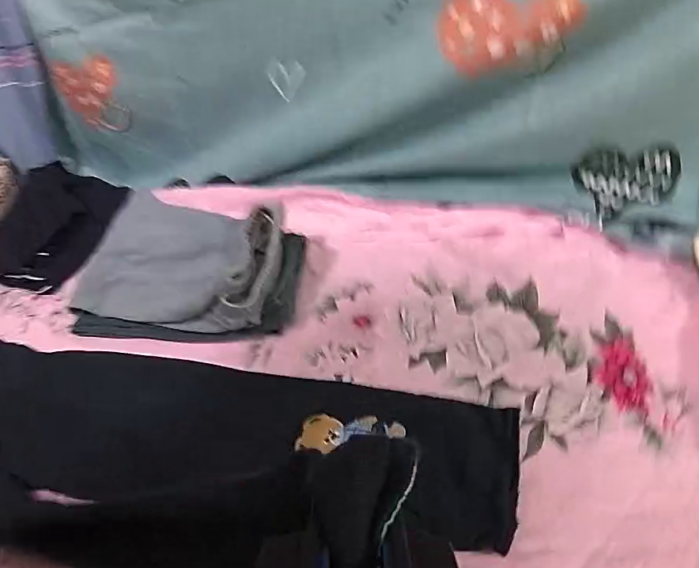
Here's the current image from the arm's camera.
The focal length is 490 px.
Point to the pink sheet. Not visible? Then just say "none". (602,532)
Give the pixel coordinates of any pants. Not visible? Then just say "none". (176,459)
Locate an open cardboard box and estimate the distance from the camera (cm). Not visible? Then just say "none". none
